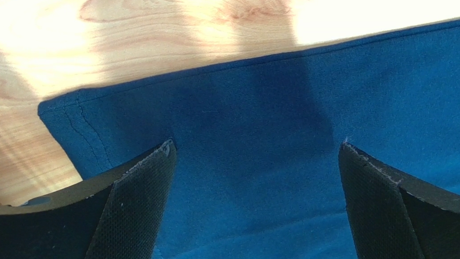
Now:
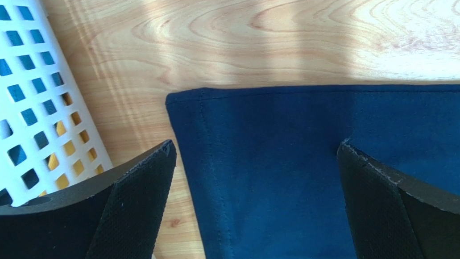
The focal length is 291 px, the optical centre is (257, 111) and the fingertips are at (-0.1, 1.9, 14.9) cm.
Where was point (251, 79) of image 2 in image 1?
[103, 76]
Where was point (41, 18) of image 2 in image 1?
out of view
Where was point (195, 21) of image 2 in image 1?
[13, 23]
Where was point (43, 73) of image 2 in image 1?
out of view
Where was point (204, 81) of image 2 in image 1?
[52, 88]
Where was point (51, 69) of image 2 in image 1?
out of view
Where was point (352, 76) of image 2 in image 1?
[203, 55]
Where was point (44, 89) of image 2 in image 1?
out of view
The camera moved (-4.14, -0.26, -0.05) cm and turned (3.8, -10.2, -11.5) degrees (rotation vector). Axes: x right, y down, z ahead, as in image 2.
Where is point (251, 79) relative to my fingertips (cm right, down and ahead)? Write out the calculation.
Same point in image 1: (103, 76)
Lens distortion: small
With the camera's turn undone = (103, 76) rotated by (-3.8, 10.2, 11.5) degrees = (172, 74)
Parallax in x = 172 - 251 = -79 px
Pixels from centre = 172 - 257 = -85 px
Depth = (focal length · move right - pixels from centre · move ahead) / parallax = (291 · (-4.14) - (-85) · (-0.05)) / (-79) = (-1204.74 - 4.25) / (-79) = -1208.99 / (-79) = 15.3 cm
Right of the camera = (x - centre x) · depth / focal length = (251 - 257) · 15.3 / 291 = -0.3 cm
Down from the camera = (y - centre y) · depth / focal length = (79 - 111) · 15.3 / 291 = -1.7 cm
From the fingertips = (right, down, depth) - fingertips = (-0.3, -1.7, 15.3) - (-0.1, 1.9, 14.9) = (-0.2, -3.6, 0.4) cm
Would the fingertips close on that exact spot? no
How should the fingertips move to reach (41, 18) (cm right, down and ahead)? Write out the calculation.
Same point in image 1: out of view, so can't triangulate
Depth ≈ 13.9 cm
Right of the camera ≈ -10.5 cm
Down from the camera ≈ -4.5 cm
From the fingertips = (right, down, depth) - fingertips = (-10.5, -4.5, 13.9) - (-0.1, 1.9, 14.9) = (-10.4, -6.4, -1.0) cm
Would the fingertips close on that exact spot? no
